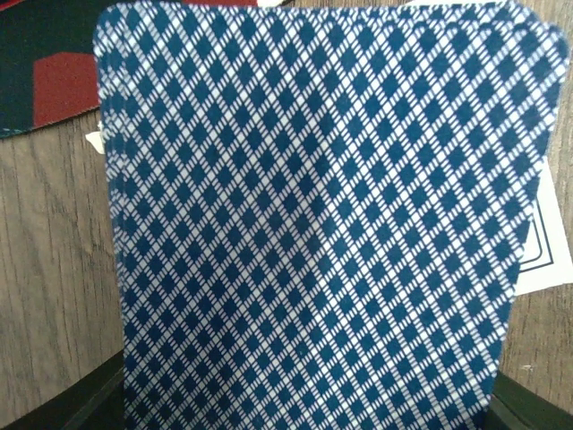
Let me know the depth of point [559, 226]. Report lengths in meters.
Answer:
0.088 meters, roughly.
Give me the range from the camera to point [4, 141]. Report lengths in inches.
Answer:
I'd say 4.0 inches.
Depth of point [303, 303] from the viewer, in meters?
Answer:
Close to 0.060 meters.
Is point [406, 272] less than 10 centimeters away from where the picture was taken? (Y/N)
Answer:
Y
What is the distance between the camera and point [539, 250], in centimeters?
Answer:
Depth: 9.0 centimeters.
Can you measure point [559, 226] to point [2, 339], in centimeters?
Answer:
Somewhere around 16.7 centimeters.
